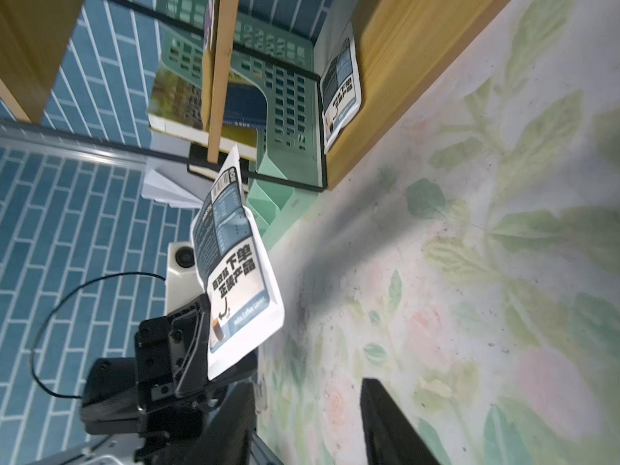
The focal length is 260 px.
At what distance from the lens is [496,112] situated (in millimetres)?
181

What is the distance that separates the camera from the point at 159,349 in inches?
8.68

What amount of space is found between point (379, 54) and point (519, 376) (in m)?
0.298

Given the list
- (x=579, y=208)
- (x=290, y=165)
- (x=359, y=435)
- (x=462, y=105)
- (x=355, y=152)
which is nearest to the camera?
(x=579, y=208)

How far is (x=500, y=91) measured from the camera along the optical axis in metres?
0.180

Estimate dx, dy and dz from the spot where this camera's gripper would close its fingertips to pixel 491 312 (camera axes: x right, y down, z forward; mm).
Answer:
(117, -6, 74)

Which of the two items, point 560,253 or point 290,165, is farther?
point 290,165

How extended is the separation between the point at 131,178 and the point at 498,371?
97.7cm

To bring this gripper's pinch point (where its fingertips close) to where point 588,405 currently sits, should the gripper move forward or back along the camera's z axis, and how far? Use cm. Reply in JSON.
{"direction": "forward", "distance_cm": 3.1}

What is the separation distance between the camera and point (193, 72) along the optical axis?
1.680ft

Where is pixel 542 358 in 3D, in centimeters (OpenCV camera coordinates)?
(12.3, 6.2, 14.2)

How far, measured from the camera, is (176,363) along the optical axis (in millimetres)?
217

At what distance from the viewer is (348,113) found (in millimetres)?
328

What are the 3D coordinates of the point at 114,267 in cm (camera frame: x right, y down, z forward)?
(-55.0, 9.1, 70.6)

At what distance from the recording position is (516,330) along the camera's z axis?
15.4cm

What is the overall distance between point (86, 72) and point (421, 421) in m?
0.849

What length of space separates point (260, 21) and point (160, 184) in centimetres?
37.8

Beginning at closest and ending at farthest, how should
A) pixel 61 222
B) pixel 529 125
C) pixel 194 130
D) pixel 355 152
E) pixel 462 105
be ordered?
pixel 529 125
pixel 462 105
pixel 355 152
pixel 194 130
pixel 61 222

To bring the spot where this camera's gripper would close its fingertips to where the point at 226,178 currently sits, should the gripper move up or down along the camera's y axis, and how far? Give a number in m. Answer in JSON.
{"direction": "up", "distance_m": 0.089}

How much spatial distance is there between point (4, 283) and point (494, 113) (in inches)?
38.35

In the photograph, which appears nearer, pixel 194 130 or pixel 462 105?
pixel 462 105

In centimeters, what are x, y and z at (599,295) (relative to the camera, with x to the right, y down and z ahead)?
(13.4, 2.7, 12.6)

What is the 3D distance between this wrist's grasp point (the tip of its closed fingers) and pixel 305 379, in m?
0.343

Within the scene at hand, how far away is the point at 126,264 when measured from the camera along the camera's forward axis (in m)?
0.721

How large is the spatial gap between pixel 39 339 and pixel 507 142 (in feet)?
3.003

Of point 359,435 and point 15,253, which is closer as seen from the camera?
point 359,435

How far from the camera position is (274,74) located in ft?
1.574
